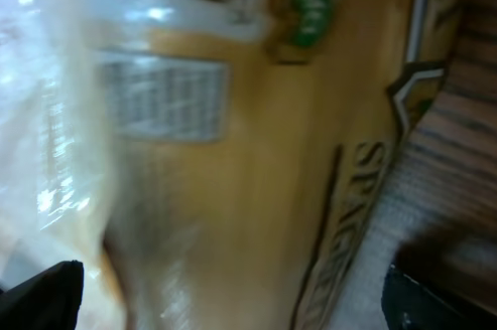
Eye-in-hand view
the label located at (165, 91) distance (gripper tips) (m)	0.065
